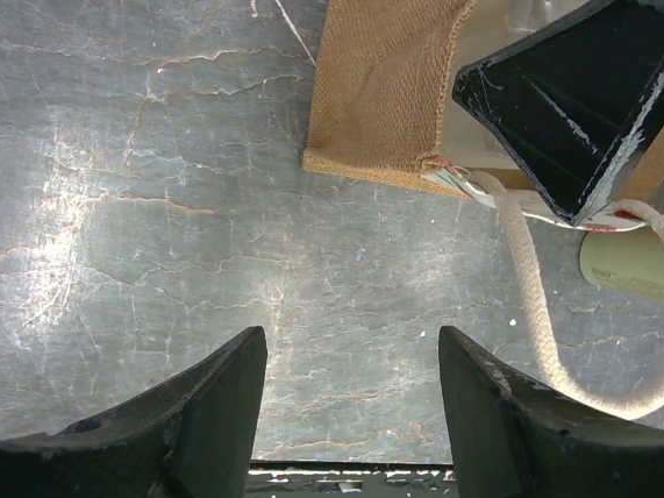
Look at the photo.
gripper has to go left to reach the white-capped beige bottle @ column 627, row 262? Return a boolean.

false

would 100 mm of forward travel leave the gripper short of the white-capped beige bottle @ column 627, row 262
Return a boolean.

true

